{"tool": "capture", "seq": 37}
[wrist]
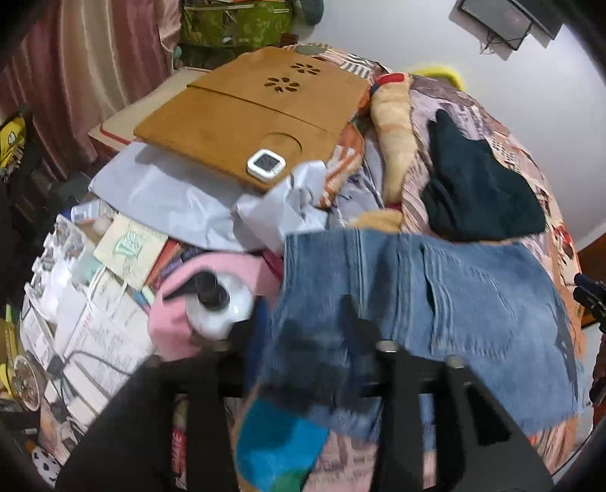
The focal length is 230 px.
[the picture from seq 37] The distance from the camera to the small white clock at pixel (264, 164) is 28.7 centimeters.
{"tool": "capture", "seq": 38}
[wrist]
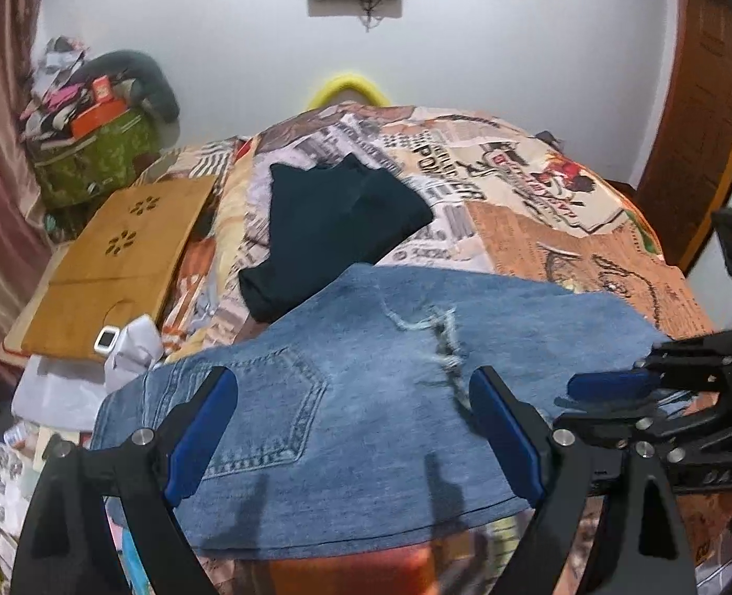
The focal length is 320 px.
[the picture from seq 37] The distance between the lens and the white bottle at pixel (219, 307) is 18.3 centimeters.
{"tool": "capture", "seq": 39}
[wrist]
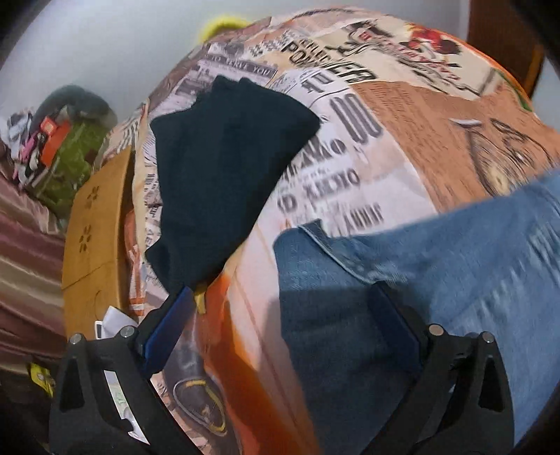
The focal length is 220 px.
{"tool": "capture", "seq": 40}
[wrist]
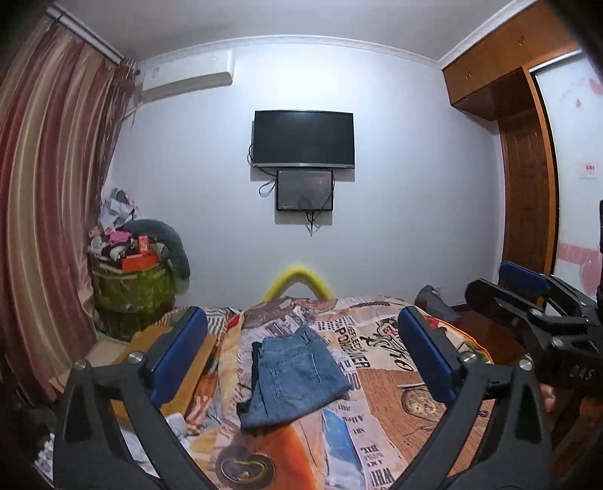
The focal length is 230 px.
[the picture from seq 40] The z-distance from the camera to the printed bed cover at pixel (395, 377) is 49.5 centimeters.
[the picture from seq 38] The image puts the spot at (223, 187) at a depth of 67.4 centimeters.
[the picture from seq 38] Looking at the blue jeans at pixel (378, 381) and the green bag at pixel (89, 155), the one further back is the green bag.
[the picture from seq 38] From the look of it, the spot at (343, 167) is 55.3 centimeters from the camera.
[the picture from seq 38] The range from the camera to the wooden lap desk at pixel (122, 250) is 48.8 centimeters.
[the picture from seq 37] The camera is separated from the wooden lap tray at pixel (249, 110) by 35.0 centimeters.
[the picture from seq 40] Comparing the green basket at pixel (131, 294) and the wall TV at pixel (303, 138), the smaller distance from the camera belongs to the green basket.
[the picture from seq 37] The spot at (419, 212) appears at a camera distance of 28.8 centimeters.
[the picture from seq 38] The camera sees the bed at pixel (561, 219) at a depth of 49.6 centimeters.
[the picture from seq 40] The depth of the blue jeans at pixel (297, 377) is 48.7 centimeters.
